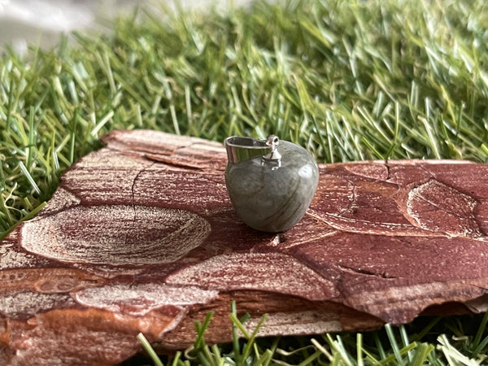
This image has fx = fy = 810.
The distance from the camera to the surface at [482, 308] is 16.7 centimetres.
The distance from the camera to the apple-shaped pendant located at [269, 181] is 17.3 centimetres.
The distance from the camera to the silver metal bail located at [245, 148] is 17.4 centimetres.
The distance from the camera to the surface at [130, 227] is 18.6 centimetres.
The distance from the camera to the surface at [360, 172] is 20.5 centimetres.
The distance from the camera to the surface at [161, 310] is 16.1 centimetres.
